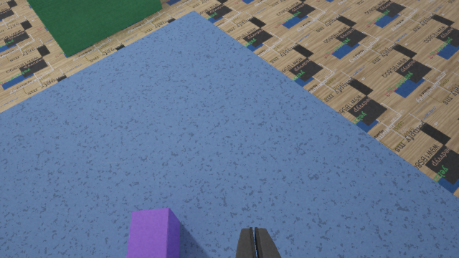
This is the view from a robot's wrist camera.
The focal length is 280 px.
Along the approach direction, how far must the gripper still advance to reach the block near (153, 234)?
Close to 16.3 centimetres.
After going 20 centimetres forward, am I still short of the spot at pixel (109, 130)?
Yes.
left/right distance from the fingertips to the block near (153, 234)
Estimate: 9.3 centimetres left.
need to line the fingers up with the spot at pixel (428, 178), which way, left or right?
Right, no doubt.
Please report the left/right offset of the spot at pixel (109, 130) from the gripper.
20.9 centimetres left or so.
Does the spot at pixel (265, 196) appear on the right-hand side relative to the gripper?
Yes.
